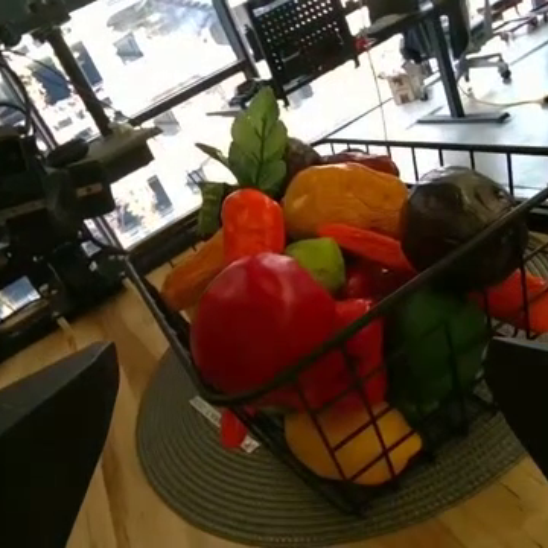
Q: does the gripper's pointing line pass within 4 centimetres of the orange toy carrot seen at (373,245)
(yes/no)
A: No
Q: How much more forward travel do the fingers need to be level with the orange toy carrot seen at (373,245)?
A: Approx. 19.3 centimetres
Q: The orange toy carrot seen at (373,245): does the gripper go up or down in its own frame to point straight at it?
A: Down
